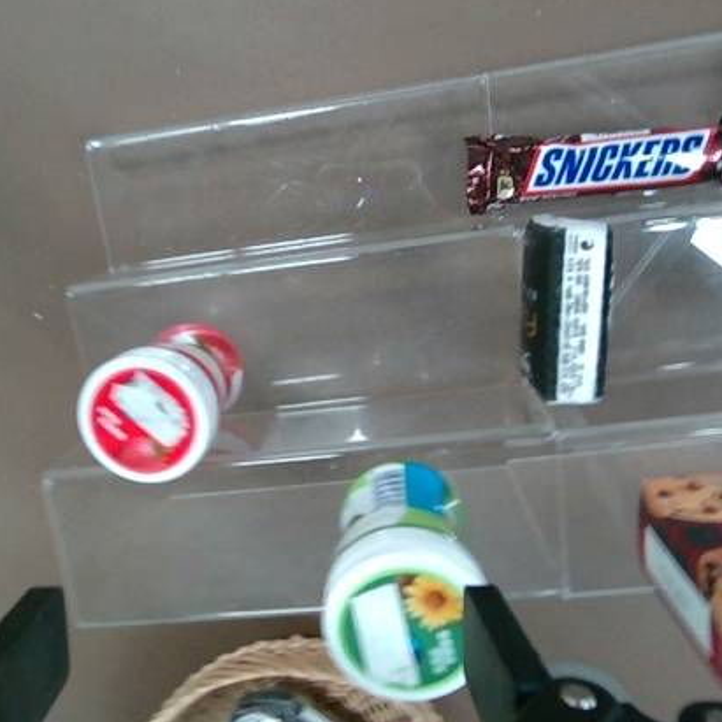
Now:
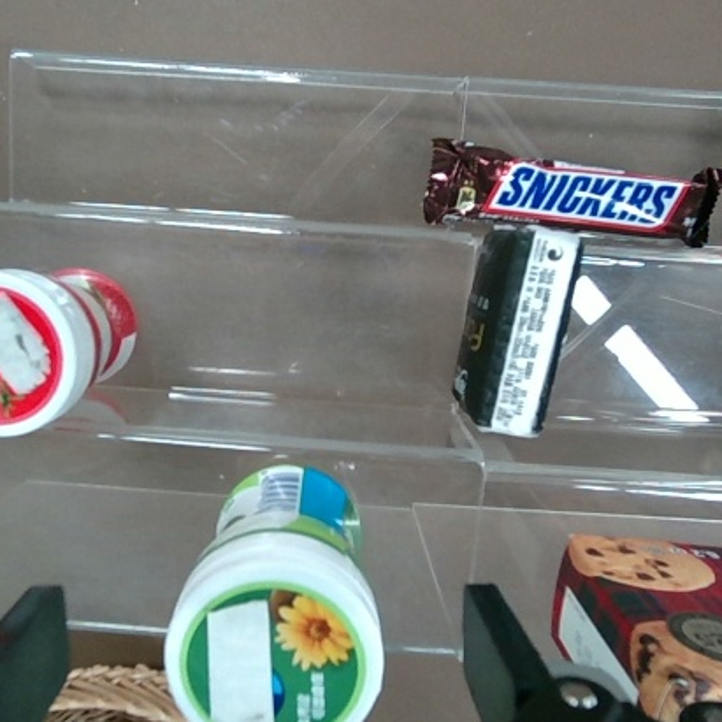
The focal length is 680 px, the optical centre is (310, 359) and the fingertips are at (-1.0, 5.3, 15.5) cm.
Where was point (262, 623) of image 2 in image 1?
[394, 600]
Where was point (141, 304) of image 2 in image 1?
[240, 343]
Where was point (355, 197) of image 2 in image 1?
[405, 201]
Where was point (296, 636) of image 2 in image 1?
[421, 606]
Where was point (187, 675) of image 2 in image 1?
[346, 645]
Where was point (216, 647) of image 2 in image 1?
[364, 622]
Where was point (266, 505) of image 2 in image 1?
[378, 502]
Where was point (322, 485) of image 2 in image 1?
[421, 477]
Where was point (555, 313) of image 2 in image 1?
[597, 294]
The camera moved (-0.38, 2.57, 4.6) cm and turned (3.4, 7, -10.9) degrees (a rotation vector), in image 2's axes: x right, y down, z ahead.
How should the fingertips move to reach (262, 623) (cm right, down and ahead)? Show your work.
Same point in image 1: (394, 600)
Lens distortion: small
Without the rotation = (394, 600) rotated by (-3.4, -7, 10.9) degrees = (260, 649)
Disparity in y = 649 - 623 = 26 px
Pixels from centre = 649 - 359 = 290 px
Depth = (focal length * move down - pixels from centre * move ahead) / disparity = (680 * 2.57 - 290 * 4.6) / 26 = (1747.6 - 1334) / 26 = 413.6 / 26 = 15.9 cm
Right of the camera = (x - centre x) * depth / focal length = (262 - 310) * 15.9 / 680 = -1.1 cm
Down from the camera = (y - centre y) * depth / focal length = (623 - 359) * 15.9 / 680 = 6.2 cm
From the fingertips = (right, down, depth) - fingertips = (-1.1, 6.2, 15.9) - (-1.0, 5.3, 15.5) = (-0.1, 0.9, 0.4) cm
Would the fingertips close on that exact spot? maybe
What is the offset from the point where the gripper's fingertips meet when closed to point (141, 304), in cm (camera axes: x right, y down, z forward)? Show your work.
Same point in image 1: (240, 343)
Lens distortion: small
Without the rotation = (240, 343) rotated by (-3.4, -7, 10.9) degrees = (156, 362)
Disparity in y = 362 - 304 = 58 px
Pixels from centre = 362 - 359 = 3 px
Depth = (focal length * move down - pixels from centre * move ahead) / disparity = (680 * 2.57 - 3 * 4.6) / 58 = (1747.6 - 13.8) / 58 = 1733.8 / 58 = 29.9 cm
Right of the camera = (x - centre x) * depth / focal length = (141 - 310) * 29.9 / 680 = -7.4 cm
Down from the camera = (y - centre y) * depth / focal length = (304 - 359) * 29.9 / 680 = -2.4 cm
From the fingertips = (right, down, depth) - fingertips = (-7.4, -2.4, 29.9) - (-1.0, 5.3, 15.5) = (-6.4, -7.7, 14.4) cm
Would the fingertips close on that exact spot? no
